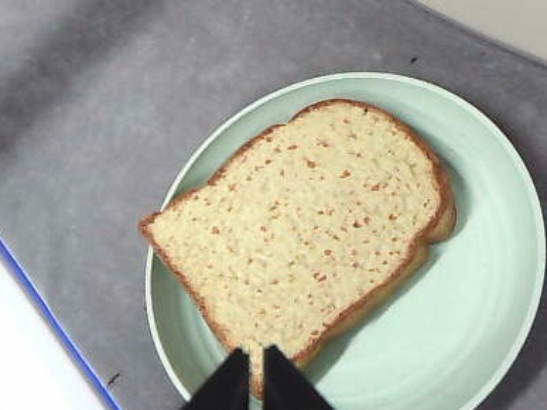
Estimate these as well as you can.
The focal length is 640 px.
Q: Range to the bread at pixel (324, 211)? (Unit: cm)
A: Close to 31.7cm.
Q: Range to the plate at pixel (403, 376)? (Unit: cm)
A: Close to 29.7cm.
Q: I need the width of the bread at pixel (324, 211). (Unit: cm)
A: About 13.7cm across.
